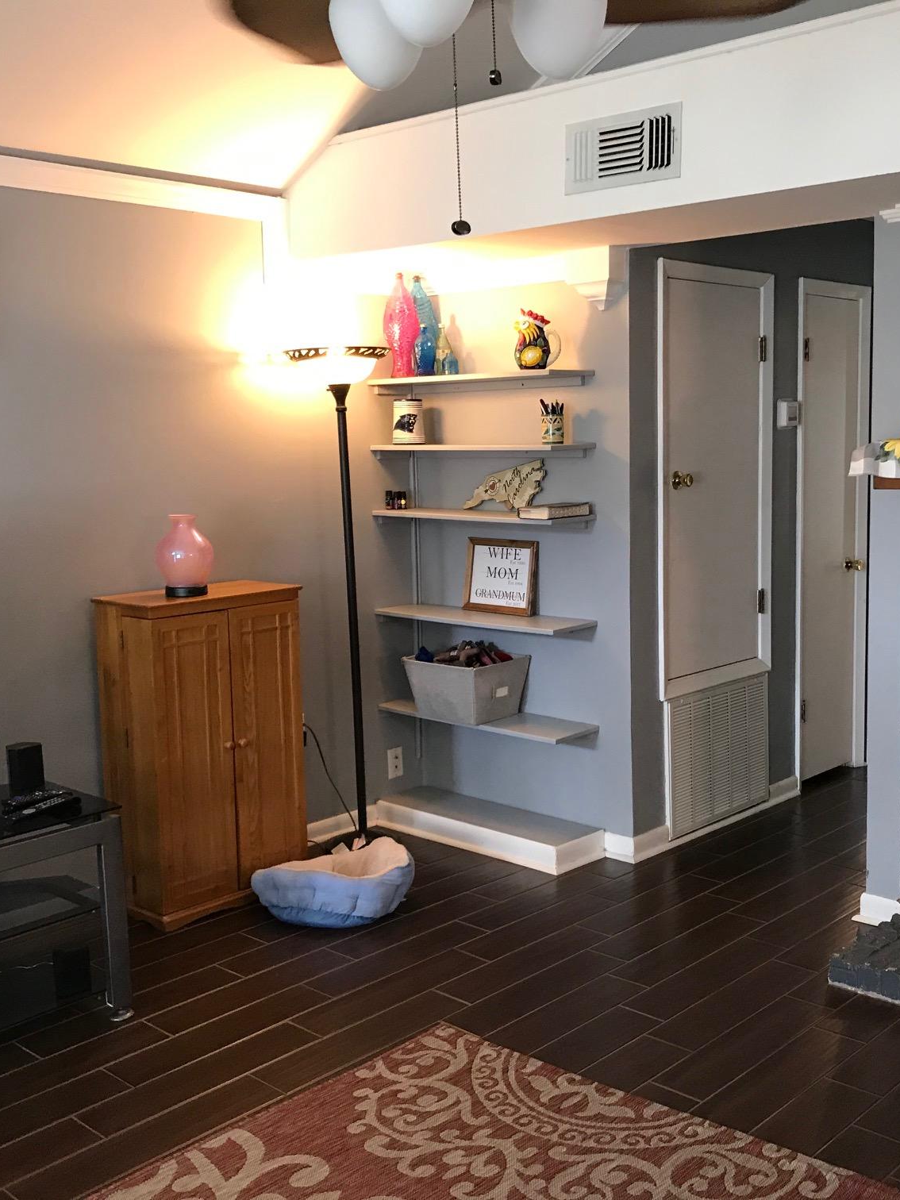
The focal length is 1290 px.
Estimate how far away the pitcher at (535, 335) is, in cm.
441.5
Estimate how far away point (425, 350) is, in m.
4.685
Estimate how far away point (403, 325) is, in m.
4.791
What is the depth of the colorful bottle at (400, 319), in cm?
485.4
